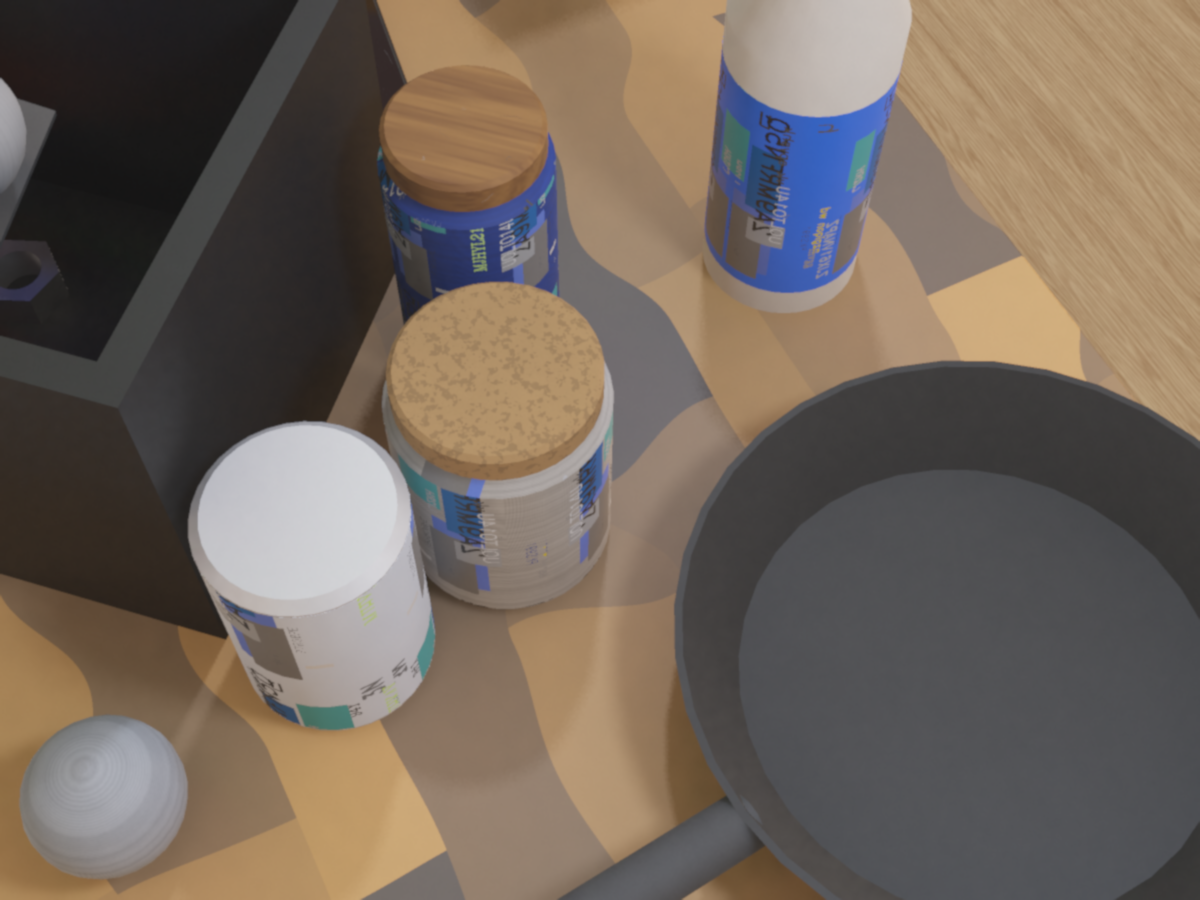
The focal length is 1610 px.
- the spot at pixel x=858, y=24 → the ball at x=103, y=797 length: 14.8 inches
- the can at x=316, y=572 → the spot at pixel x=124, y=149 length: 10.8 inches
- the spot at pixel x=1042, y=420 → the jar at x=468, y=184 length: 9.9 inches
